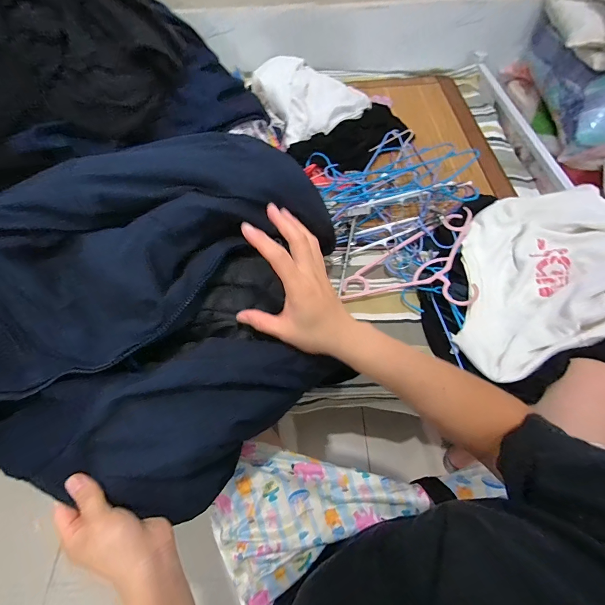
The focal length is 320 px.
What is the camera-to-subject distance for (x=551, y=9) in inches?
45.98

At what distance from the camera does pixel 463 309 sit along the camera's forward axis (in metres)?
0.656

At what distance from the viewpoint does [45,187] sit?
0.349 m

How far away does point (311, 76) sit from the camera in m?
0.961

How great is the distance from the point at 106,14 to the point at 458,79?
4.320 feet

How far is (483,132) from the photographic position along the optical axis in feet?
3.650

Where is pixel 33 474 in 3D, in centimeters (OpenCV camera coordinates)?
(-26.0, 16.6, 31.2)

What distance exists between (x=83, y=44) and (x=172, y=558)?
65.5 centimetres

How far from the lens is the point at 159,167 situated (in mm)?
384

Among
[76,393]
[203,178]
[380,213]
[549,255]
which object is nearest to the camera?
[76,393]

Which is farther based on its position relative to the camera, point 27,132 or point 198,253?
point 27,132

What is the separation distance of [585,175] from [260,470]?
141.5 centimetres

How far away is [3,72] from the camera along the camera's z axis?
40.0 centimetres

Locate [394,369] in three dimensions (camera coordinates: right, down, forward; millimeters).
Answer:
(99, 72, 346)

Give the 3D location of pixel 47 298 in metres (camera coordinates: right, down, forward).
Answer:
(-0.258, -0.004, 0.327)

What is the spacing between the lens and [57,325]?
32.4 centimetres

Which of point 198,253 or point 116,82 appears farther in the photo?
point 116,82

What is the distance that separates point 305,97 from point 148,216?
0.777 metres

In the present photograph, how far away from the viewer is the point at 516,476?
1.014ft

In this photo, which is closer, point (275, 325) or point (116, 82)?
point (275, 325)

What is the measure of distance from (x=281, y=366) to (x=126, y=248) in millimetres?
212

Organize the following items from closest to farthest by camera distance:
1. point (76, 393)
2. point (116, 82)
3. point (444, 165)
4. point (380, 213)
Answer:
point (76, 393) < point (116, 82) < point (380, 213) < point (444, 165)

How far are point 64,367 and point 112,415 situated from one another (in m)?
0.065
